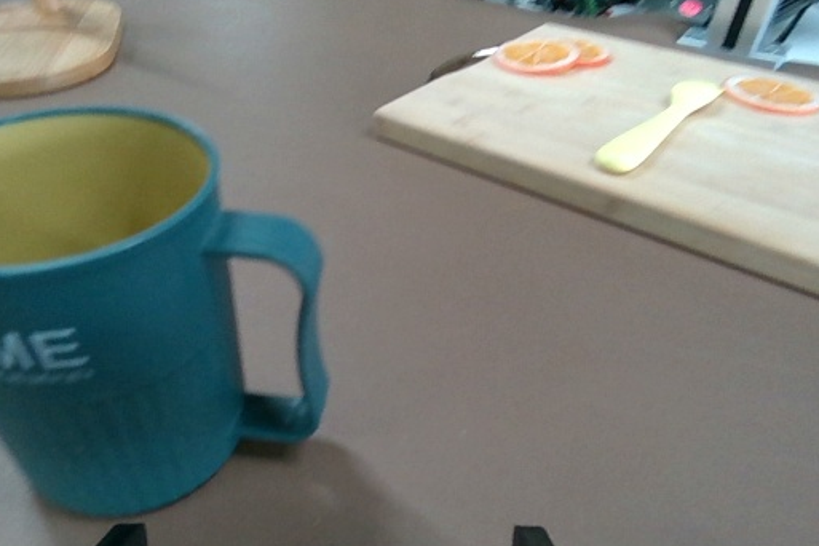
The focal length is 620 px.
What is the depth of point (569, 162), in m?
0.33
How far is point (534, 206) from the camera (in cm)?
32.9
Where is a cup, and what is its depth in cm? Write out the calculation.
Location: (61, 241)
Edge pixels: (6, 118), (232, 449)
Size in pixels = √((232 − 6)² + (449 − 118)²) = 401 px
Real size ≈ 11.8 cm
Distance = focal length × real size ÷ size in pixels = 620 × 11.8 ÷ 401 = 18.2 cm
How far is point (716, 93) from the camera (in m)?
0.39
